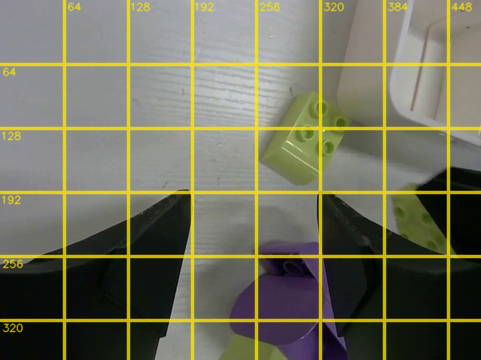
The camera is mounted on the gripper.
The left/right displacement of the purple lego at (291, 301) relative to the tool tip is 16 mm right.
